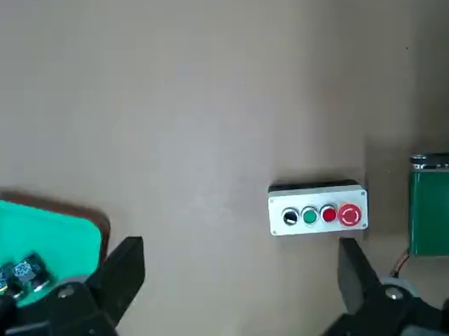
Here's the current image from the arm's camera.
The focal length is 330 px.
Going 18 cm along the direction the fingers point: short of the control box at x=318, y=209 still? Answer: Yes
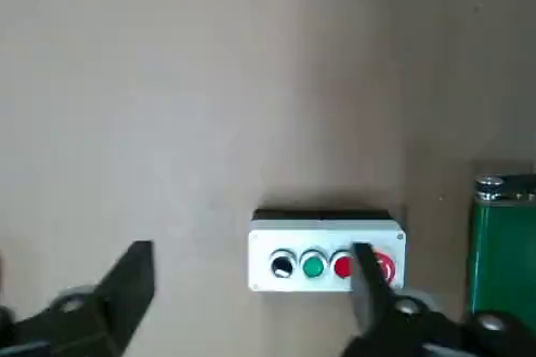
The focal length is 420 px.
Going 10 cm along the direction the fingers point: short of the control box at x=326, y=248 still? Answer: Yes
